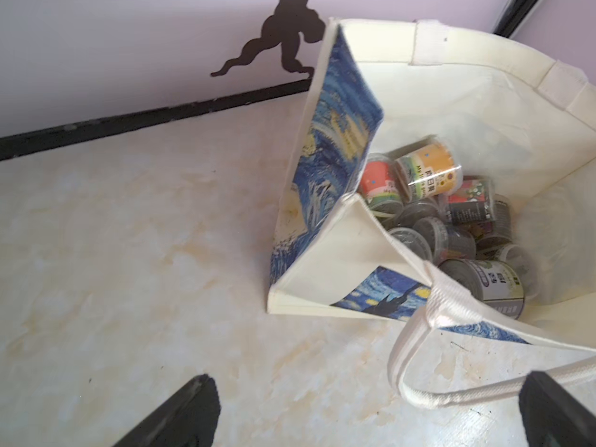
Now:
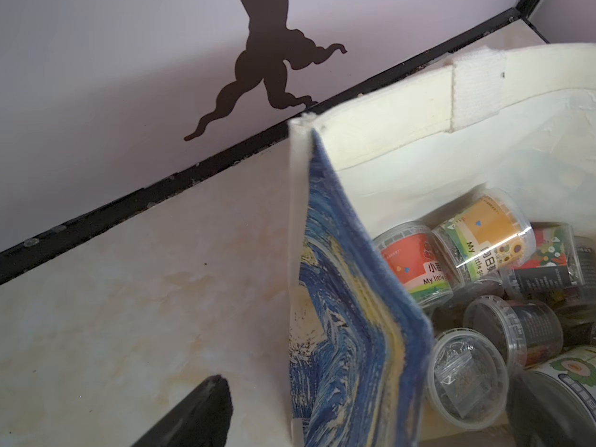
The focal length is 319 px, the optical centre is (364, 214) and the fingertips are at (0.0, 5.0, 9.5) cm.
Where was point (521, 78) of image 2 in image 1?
[458, 47]
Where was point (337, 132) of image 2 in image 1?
[349, 33]
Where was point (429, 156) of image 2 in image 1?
[397, 78]
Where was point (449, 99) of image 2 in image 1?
[412, 42]
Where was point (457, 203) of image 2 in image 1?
[414, 145]
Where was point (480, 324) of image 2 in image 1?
[420, 231]
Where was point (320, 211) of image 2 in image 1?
[329, 91]
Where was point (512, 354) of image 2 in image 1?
[438, 250]
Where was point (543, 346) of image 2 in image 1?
[460, 253]
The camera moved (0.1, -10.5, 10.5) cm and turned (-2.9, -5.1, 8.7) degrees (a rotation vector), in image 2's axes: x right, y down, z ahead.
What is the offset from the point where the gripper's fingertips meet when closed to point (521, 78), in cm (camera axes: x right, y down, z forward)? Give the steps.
Match in image 1: (458, 47)
Lens distortion: small, but non-square pixels can throw off triangulation
Depth by eye ≈ 18.2 cm
Right of the camera ≈ 8.9 cm
Down from the camera ≈ -7.3 cm
Offset = (right, down, depth) - fingertips = (8.9, -7.3, 18.2) - (0.0, 5.0, 9.5) = (8.9, -12.3, 8.7) cm
If I closed now, would that point be between the fingertips? no
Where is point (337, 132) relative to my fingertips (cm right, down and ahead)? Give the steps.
Match in image 1: (349, 33)
Lens distortion: small, but non-square pixels can throw off triangulation
Depth by eye ≈ 13.8 cm
Right of the camera ≈ -1.2 cm
Down from the camera ≈ -3.3 cm
Offset = (right, down, depth) - fingertips = (-1.2, -3.3, 13.8) - (0.0, 5.0, 9.5) = (-1.2, -8.3, 4.3) cm
If I closed now, would that point be between the fingertips? no
